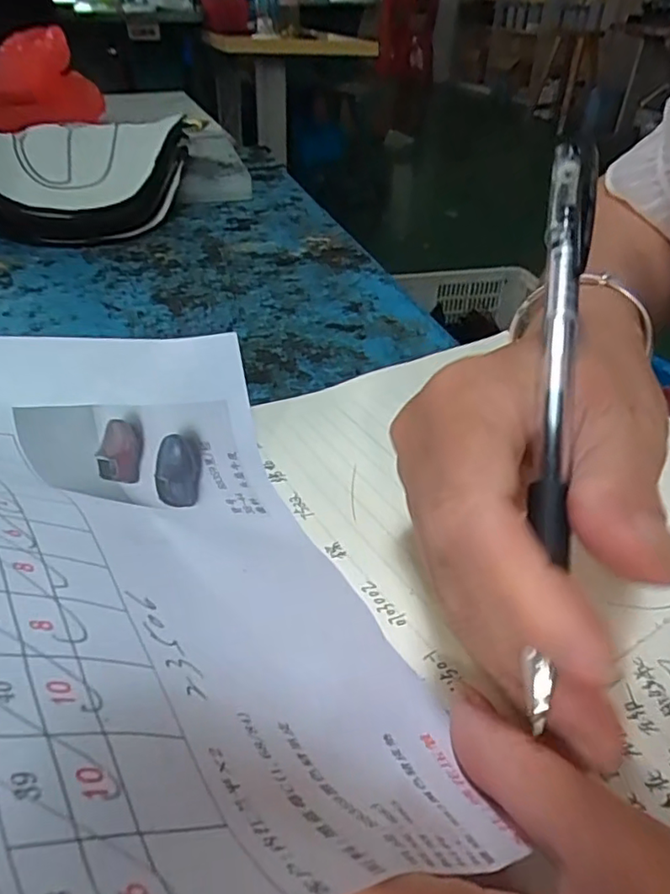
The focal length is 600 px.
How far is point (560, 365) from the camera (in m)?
0.151
